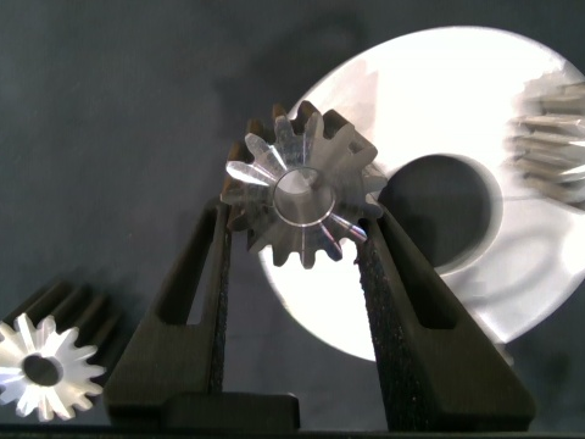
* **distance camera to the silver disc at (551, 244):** 0.171 metres
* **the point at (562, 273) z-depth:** 0.176 metres
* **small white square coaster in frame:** N
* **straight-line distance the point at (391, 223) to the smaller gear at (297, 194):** 0.026 metres
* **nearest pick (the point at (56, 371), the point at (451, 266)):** the point at (56, 371)
